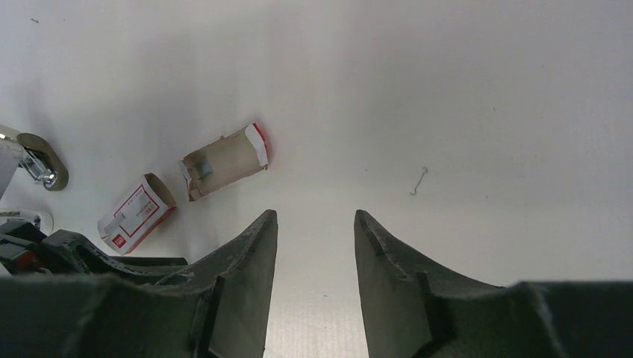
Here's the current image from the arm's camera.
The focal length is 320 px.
Quick one: depth of point <170, 110>? Reply in plain English.
I'd say 28.5 cm.
Quick one: depth of the stapler near <34, 159>? Reply in plain English.
I'd say 31.4 cm.
Quick one: depth of the single loose staple near <423, 174>? Reply in plain English.
I'd say 21.4 cm.
Quick one: depth of the sleeve near <136, 211>? Reply in plain English.
I'd say 27.0 cm.
Quick one: depth of point <413, 198>? Reply in plain English.
I'd say 21.5 cm.
Quick one: depth of point <359, 324>? Reply in plain English.
I'd say 22.3 cm.
